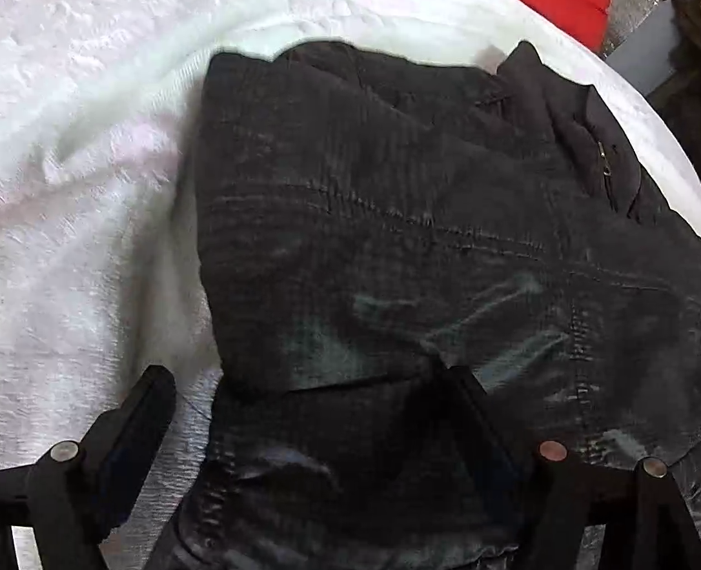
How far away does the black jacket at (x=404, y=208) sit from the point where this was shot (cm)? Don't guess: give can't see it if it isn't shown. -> 13.4 centimeters
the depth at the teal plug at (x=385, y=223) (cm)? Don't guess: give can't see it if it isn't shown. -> can't see it
